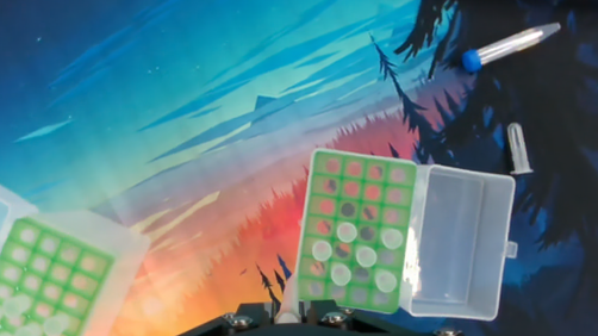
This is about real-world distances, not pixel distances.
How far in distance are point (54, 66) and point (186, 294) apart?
0.920 feet

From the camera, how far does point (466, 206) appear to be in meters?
0.523

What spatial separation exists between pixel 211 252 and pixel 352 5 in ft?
0.990

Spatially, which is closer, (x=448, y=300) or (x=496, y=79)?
(x=448, y=300)

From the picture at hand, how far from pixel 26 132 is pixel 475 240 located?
1.546 feet

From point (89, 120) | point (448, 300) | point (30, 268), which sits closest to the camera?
point (30, 268)

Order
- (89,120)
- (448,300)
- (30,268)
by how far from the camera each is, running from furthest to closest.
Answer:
1. (89,120)
2. (448,300)
3. (30,268)

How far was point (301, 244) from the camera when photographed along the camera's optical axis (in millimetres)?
436

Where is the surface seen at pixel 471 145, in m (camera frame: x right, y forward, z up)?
(0.183, 0.574, 0.023)

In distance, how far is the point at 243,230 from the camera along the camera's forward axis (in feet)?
1.880

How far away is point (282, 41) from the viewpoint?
1.877ft

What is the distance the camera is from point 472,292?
50.6cm

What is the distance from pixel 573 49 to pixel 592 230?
193 mm

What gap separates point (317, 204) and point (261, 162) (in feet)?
0.493

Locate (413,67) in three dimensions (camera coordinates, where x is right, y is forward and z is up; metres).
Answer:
(0.122, 0.573, 0.107)

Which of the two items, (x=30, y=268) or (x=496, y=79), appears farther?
(x=496, y=79)

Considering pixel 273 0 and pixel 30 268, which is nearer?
pixel 30 268

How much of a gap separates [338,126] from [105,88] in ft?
0.825

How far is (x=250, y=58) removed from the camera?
0.572 metres

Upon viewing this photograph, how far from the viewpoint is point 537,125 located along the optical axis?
22.64 inches

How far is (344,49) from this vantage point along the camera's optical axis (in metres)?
0.573

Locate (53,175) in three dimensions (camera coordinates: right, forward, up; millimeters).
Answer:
(-261, 570, -8)

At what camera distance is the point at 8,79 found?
570 mm
